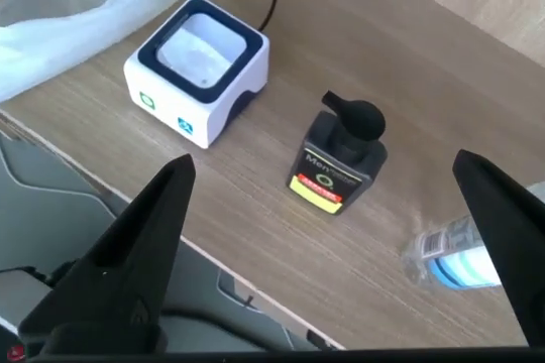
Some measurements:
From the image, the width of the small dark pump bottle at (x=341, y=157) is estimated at 62 millimeters.
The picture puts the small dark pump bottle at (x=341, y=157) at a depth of 243 millimeters.
